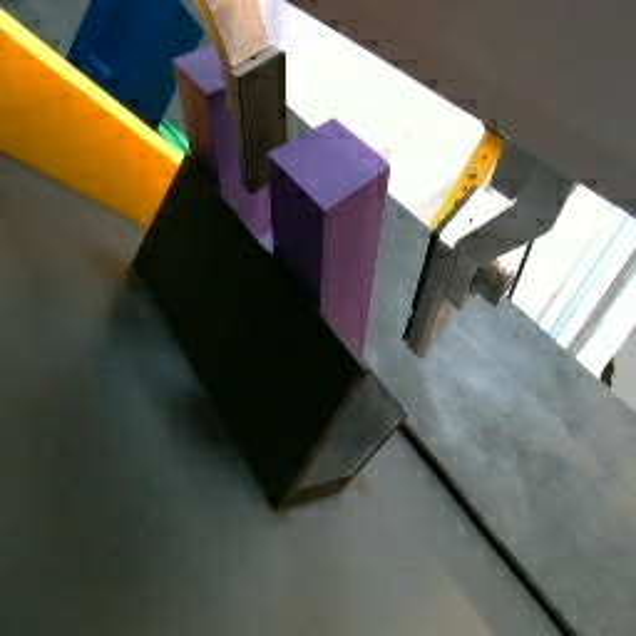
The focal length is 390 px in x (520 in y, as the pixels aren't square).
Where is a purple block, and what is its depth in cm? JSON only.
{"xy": [329, 190], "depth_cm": 12.2}
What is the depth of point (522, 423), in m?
0.354
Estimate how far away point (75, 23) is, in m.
0.372
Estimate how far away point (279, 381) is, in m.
0.141
